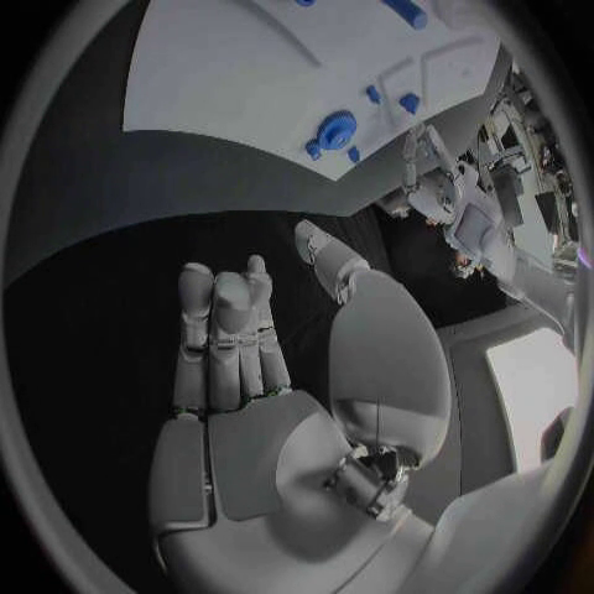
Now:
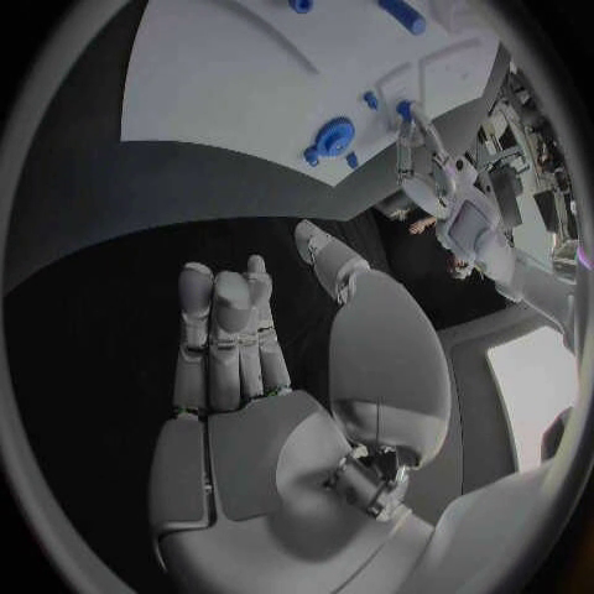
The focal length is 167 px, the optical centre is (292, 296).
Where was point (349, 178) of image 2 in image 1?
[351, 173]
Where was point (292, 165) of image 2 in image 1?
[293, 158]
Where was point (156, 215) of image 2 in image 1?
[155, 208]
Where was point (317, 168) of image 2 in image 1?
[318, 162]
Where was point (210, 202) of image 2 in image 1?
[210, 194]
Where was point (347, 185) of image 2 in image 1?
[348, 179]
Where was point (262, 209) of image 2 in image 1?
[263, 203]
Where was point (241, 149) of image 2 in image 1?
[242, 140]
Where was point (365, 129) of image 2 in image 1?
[367, 123]
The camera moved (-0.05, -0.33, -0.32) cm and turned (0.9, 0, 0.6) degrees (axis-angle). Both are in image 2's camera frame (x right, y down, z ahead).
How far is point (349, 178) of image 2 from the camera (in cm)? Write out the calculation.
In image 1: (351, 173)
Lens distortion: too large to triangulate
Depth ≈ 36.8 cm
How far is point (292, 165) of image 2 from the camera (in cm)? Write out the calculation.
In image 1: (293, 158)
Lens distortion: too large to triangulate
Depth ≈ 23.7 cm
